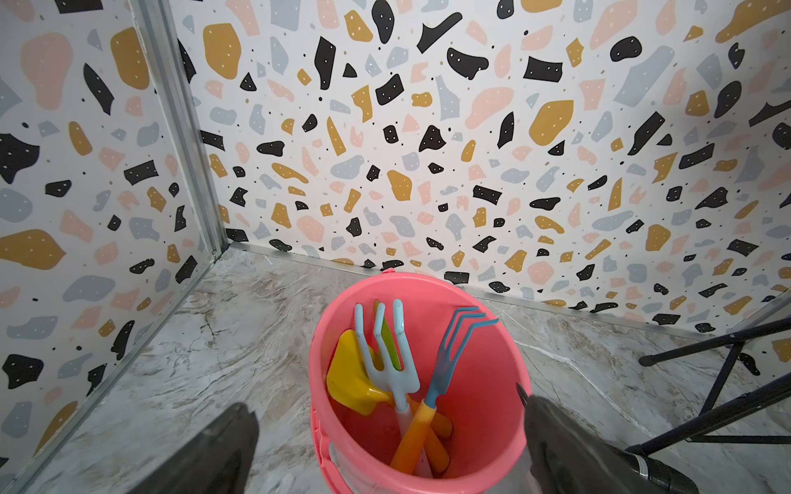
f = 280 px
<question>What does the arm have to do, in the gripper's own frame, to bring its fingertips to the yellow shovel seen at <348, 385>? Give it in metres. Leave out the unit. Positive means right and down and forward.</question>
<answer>-0.047, +0.170, +0.153</answer>
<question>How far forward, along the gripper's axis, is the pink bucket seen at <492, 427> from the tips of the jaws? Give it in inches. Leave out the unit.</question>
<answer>4.4</answer>
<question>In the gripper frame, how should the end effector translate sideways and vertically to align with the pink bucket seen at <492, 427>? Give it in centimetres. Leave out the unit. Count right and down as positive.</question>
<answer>+10.2, +17.8</answer>
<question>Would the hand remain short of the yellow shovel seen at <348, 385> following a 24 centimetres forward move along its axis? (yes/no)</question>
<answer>No.</answer>
